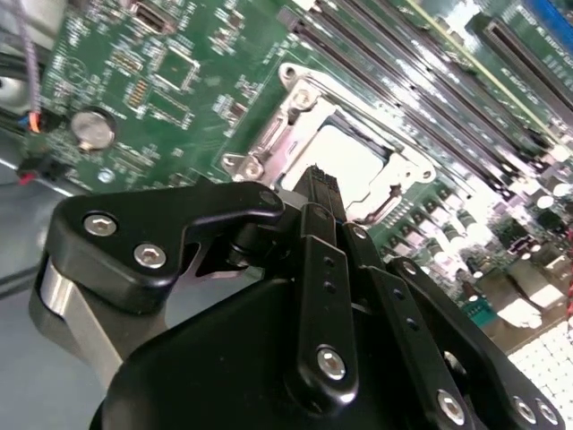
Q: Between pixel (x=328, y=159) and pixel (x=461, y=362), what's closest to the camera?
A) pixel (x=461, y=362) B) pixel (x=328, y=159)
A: A
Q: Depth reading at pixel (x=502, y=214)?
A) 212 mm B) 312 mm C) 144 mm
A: A
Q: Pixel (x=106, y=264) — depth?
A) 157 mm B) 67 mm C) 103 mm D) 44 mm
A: B
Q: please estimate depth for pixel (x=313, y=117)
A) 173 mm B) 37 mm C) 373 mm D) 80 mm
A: A
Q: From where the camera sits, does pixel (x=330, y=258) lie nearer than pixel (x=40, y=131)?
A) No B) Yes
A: B
